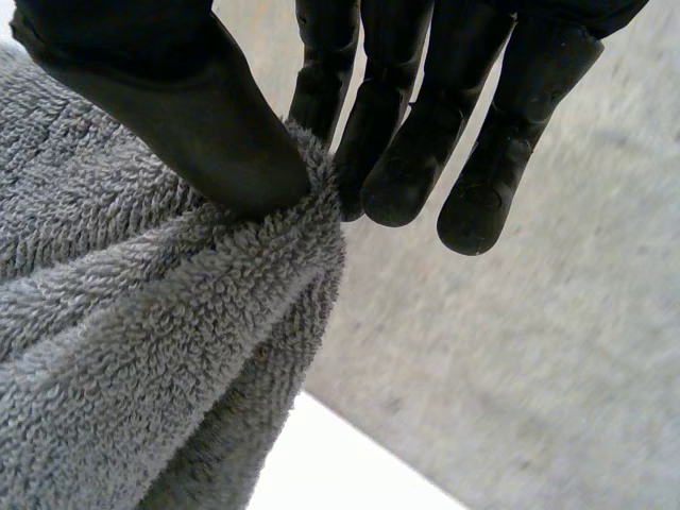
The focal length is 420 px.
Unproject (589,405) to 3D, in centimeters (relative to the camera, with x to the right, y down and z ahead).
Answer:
(34.6, 21.1, 56.7)

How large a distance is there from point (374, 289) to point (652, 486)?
450mm

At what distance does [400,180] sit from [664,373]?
2.024 ft

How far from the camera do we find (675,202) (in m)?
0.538

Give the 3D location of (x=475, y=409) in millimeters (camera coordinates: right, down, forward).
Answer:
(208, 237, 624)

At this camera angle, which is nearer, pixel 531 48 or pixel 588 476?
pixel 531 48

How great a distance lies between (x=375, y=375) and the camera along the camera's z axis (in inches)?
27.01

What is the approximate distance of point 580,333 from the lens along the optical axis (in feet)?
1.885

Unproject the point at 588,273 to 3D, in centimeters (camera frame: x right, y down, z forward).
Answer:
(34.8, 3.1, 57.4)

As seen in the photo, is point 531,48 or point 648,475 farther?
point 648,475

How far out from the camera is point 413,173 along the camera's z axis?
11.0cm

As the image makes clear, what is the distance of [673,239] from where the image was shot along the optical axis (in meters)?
0.538

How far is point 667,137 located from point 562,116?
0.130 metres

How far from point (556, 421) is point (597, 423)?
1.99 inches

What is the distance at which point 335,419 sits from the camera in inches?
27.36

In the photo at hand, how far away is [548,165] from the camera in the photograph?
0.598 m

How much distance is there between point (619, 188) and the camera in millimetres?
562

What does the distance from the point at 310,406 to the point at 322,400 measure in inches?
1.19

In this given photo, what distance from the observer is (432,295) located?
65.5cm

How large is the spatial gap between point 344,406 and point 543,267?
1.264 feet

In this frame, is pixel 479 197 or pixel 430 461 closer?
pixel 479 197
